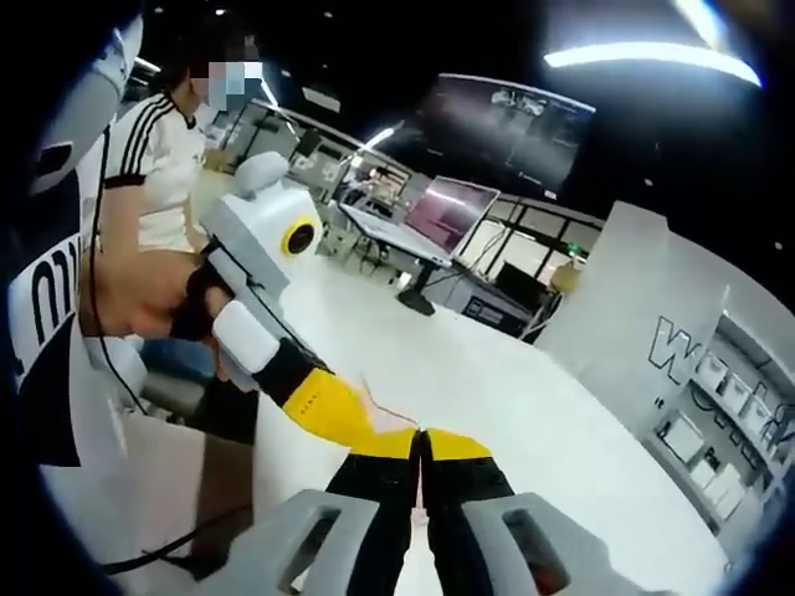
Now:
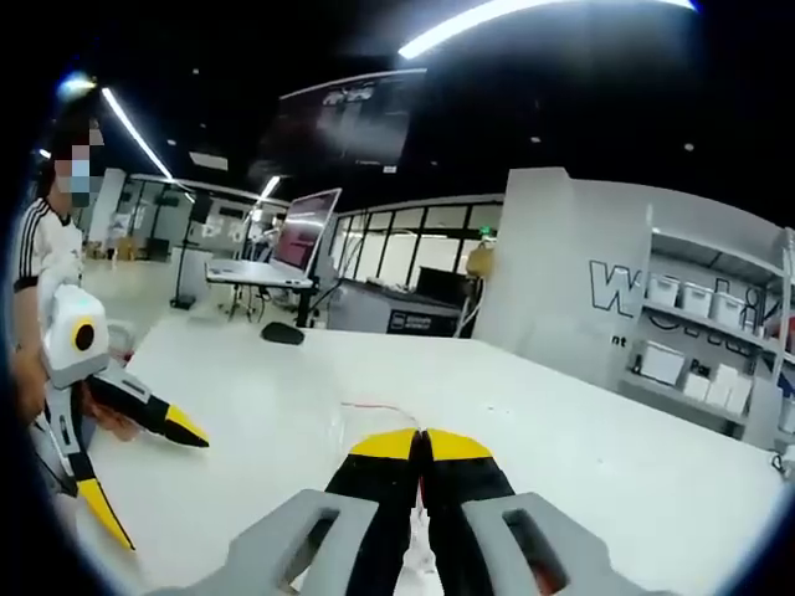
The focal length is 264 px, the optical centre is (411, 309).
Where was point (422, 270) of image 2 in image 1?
[506, 264]
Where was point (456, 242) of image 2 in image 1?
[545, 250]
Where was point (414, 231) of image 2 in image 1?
[505, 223]
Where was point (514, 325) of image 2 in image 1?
[574, 350]
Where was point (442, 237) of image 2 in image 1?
[531, 239]
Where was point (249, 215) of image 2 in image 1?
[346, 159]
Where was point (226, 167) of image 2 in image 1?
[338, 109]
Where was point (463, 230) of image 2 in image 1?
[555, 240]
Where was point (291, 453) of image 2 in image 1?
[455, 420]
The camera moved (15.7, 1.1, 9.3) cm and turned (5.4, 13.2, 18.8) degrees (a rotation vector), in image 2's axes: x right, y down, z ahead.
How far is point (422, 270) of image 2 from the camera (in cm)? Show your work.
Match in image 1: (506, 264)
Lens distortion: small
Without the rotation = (506, 264) rotated by (-5.4, -13.2, -18.8) degrees = (427, 274)
Disparity in x = 427 - 422 = 5 px, too small to triangulate
Estimated depth ≈ 416.2 cm
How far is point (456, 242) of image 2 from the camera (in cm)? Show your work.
Match in image 1: (545, 250)
Lens distortion: too large to triangulate
Estimated depth ≈ 407.4 cm
